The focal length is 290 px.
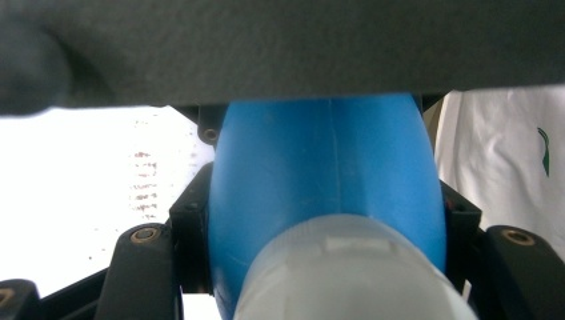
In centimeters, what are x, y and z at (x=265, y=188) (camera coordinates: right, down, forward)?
(-0.4, 0.7, 7.0)

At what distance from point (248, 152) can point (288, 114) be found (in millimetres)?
14

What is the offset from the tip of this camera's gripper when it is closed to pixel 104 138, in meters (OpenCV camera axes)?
(-0.196, -0.031, 0.187)

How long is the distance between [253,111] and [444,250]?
0.202 feet

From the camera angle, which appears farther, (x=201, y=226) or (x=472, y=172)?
(x=472, y=172)

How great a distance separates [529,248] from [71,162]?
365 mm

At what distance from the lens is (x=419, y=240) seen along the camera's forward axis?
6.9cm

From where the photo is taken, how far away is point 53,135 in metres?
0.30

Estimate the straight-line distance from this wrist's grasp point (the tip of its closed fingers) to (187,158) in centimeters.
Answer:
22.2

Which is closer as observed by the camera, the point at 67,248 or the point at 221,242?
the point at 221,242

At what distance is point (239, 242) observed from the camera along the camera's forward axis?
0.07 meters

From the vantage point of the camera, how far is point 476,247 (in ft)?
0.24

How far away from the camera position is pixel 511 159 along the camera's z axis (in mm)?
337

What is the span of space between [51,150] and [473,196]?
49.8 cm

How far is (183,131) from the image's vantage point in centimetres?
30.4

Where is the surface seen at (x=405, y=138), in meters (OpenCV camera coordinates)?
(0.032, -0.006, 0.075)

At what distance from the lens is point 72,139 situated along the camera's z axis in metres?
0.30

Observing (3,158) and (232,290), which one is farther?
(3,158)

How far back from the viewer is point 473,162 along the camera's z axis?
1.200 feet

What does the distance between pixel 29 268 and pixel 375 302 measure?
1.302 feet

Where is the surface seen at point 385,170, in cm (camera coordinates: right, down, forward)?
(2.5, 0.2, 7.0)

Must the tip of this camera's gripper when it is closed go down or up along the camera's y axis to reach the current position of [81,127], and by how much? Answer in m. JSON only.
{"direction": "up", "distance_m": 0.042}

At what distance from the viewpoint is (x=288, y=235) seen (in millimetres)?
62

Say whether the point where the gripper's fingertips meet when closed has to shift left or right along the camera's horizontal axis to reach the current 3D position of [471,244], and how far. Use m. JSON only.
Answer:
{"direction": "right", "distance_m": 0.040}

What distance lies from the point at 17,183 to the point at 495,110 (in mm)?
539

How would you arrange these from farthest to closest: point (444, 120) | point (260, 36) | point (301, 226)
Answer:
1. point (444, 120)
2. point (301, 226)
3. point (260, 36)

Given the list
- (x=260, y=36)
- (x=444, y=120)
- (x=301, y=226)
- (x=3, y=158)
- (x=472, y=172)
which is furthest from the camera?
(x=444, y=120)
